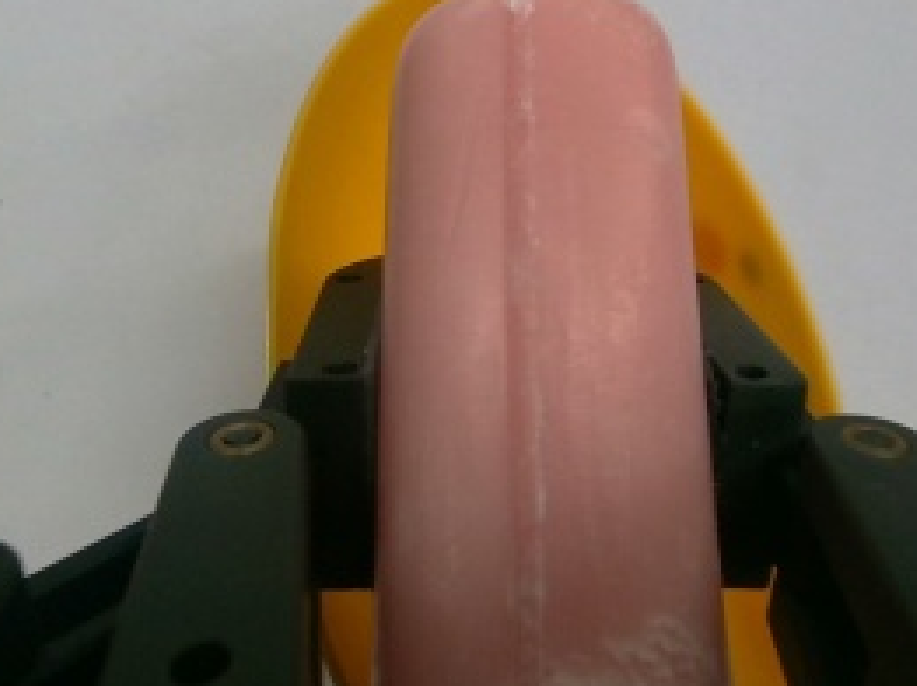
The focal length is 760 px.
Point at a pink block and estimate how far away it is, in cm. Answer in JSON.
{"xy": [551, 614], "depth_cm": 6.8}
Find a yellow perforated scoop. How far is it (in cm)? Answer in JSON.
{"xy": [334, 173], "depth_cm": 11.1}
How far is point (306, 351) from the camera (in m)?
0.085
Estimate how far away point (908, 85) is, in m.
0.181
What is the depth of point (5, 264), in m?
0.151
